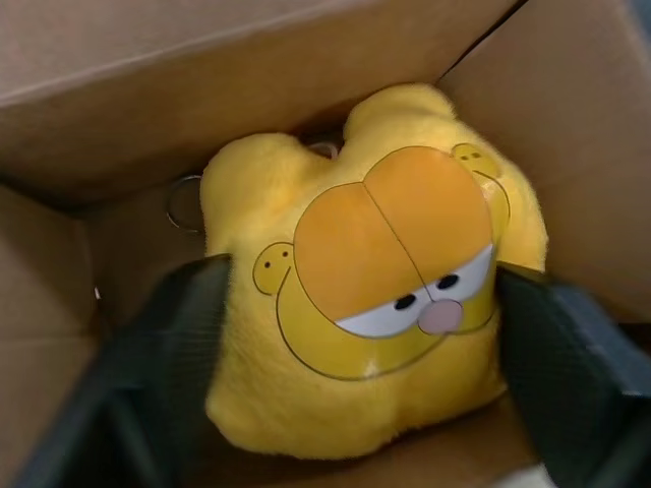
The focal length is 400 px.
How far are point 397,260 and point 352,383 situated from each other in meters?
0.029

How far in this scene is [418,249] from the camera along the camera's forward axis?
0.089 m

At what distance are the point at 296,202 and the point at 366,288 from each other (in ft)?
0.086

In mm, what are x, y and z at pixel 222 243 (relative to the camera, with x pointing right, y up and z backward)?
(-25, 1, -99)

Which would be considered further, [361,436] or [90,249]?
[90,249]

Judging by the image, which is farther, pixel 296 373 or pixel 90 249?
pixel 90 249

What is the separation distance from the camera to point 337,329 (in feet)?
0.293

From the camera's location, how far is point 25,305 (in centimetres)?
8.5

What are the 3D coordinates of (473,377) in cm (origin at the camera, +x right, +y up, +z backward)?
(3.3, -2.9, -8.9)

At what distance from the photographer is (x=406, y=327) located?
0.088 metres

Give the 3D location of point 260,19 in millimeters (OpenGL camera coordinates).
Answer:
(-12, 41, -73)

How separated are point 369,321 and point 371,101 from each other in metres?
0.064

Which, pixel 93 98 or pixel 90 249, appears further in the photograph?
pixel 90 249

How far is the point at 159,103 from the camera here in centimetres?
8.5

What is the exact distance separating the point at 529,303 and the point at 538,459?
32 mm

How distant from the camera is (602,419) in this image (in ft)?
0.203

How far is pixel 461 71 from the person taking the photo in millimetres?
122

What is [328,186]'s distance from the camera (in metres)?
0.097

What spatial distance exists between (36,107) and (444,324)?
0.299 feet

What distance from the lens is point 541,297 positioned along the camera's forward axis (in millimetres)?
76
